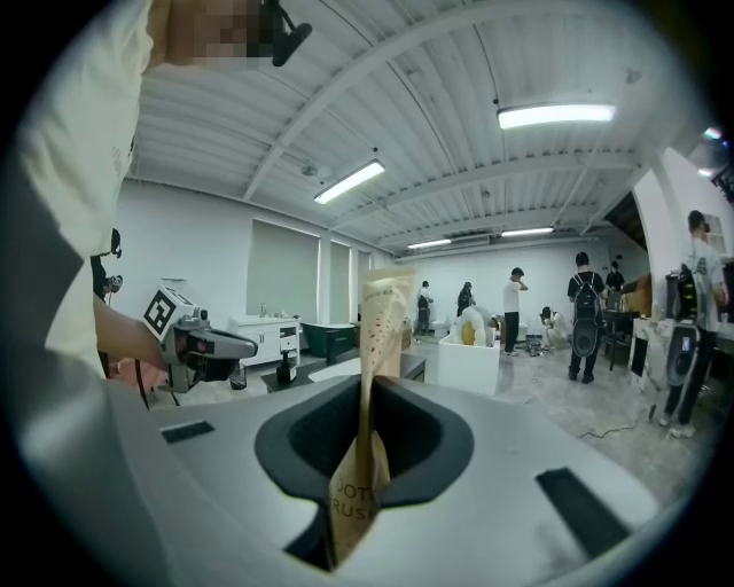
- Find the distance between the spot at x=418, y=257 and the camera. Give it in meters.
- Approximately 5.495 m
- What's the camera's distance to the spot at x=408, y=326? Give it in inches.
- Approximately 157.6 in
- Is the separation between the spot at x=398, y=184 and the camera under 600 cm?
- Yes
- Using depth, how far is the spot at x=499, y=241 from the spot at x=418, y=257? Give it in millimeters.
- Approximately 2533 mm
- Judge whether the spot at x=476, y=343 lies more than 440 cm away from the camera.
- No
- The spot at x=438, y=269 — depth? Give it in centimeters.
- Approximately 532.6 cm
